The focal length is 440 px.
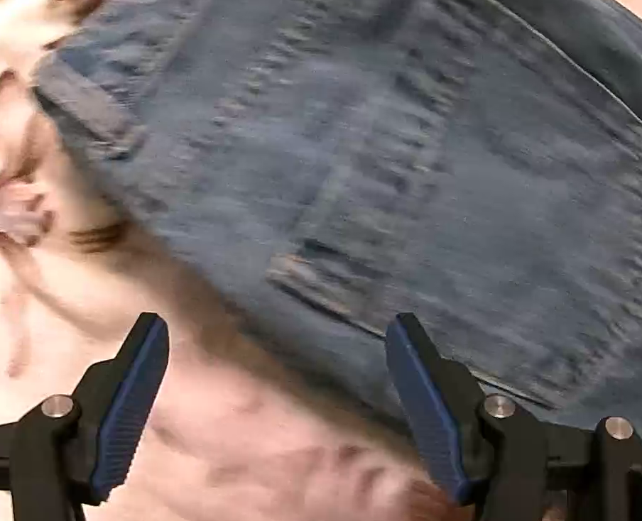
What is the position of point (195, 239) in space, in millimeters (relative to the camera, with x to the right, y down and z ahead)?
(-46, -7, 156)

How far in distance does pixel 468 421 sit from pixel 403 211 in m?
0.097

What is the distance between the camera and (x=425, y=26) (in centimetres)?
16.9

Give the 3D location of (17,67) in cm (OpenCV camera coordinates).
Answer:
(-15.9, -9.8, 17.1)

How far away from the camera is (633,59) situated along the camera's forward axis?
160 millimetres

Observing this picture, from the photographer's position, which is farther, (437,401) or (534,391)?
(534,391)

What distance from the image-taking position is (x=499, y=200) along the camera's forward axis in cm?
16.6

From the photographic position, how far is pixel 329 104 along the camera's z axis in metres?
0.166

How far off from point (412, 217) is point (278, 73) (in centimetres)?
8.0

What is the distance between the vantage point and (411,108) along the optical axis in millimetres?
167

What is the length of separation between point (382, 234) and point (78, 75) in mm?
149

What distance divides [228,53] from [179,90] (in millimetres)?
27

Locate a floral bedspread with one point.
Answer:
[285, 490]

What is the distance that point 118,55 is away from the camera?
0.162 meters

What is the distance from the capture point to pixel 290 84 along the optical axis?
16.7cm

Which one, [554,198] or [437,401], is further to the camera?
[554,198]

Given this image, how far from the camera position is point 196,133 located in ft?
0.531
